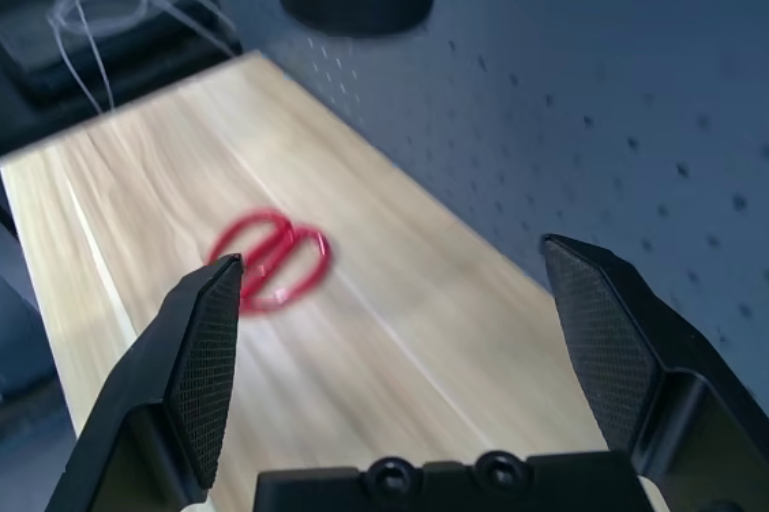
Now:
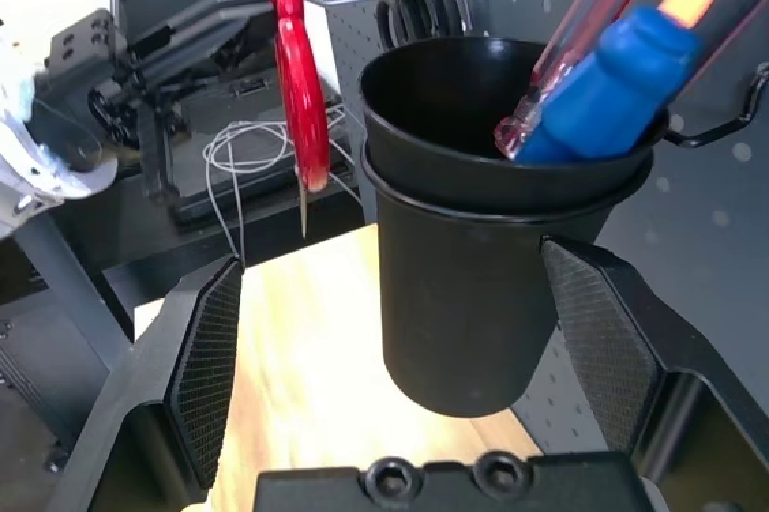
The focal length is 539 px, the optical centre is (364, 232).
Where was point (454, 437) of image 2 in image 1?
[363, 215]
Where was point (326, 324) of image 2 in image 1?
[218, 146]
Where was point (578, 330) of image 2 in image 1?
on the gripper
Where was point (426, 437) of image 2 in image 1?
[335, 220]
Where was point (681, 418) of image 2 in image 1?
on the gripper
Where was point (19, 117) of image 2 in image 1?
out of view
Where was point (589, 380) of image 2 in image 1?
on the gripper
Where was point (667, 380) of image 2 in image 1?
on the gripper
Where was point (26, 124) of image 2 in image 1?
out of view
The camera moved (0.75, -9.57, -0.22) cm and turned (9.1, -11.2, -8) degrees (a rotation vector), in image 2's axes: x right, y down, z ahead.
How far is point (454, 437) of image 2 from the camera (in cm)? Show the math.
Match in image 1: (363, 215)
Lens distortion: small
Corrected for the turn = (363, 215) rotated by (-9.1, 11.2, 8) degrees = (466, 309)
Disparity in y = 309 − 437 = -128 px
Pixels from centre = 309 − 232 = 77 px
Depth = (focal length × move down − pixels from centre × move ahead) / disparity = (539 × (-9.57) − 77 × (-0.22)) / (-128) = (-5158.23 − (-16.94)) / (-128) = -5141.29 / (-128) = 40.2 cm
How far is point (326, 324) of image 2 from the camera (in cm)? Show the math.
Match in image 1: (218, 146)
Lens distortion: small
Corrected for the turn = (218, 146) rotated by (-9.1, 11.2, 8) degrees = (335, 222)
Disparity in y = 222 − 324 = -102 px
Pixels from centre = 222 − 232 = -10 px
Depth = (focal length × move down − pixels from centre × move ahead) / disparity = (539 × (-9.57) − (-10) × (-0.22)) / (-102) = (-5158.23 − 2.2) / (-102) = -5160.43 / (-102) = 50.6 cm
